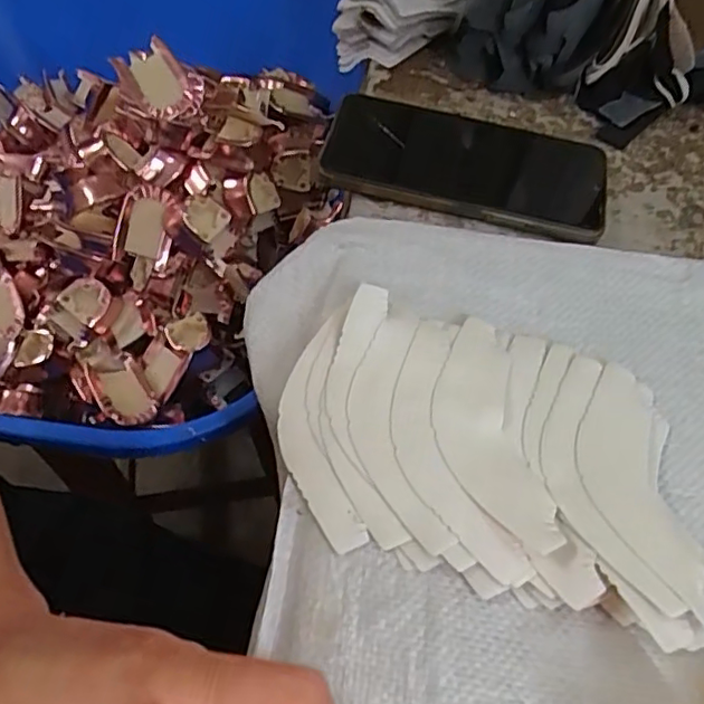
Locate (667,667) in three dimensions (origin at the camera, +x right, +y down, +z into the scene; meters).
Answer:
(0.118, 0.118, 0.244)

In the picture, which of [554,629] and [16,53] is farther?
[16,53]

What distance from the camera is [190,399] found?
1.582 ft

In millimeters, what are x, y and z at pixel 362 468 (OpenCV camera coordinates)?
(4, 49, 274)

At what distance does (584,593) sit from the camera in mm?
242

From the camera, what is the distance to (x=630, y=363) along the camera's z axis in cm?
31.8

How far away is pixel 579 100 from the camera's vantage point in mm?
439

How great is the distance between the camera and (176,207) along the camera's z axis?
0.43m

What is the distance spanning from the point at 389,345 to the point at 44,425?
22.2 centimetres

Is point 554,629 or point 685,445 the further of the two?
point 685,445

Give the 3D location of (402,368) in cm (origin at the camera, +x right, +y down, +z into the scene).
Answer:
(2.3, 0.7, 29.4)

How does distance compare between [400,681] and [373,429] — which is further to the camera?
[373,429]

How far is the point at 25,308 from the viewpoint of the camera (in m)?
0.50

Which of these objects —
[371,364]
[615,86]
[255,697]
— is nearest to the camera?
[255,697]

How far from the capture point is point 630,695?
0.781 feet

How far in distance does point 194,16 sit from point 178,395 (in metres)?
0.58

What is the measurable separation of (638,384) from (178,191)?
1.062 ft

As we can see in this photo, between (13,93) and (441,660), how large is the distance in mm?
800

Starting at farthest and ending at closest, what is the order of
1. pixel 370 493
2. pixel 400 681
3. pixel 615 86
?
pixel 615 86, pixel 370 493, pixel 400 681

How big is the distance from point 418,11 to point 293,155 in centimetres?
12.9

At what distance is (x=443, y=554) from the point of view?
254 millimetres

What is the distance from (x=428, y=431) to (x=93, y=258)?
0.29 metres

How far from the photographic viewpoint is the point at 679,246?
0.37 metres
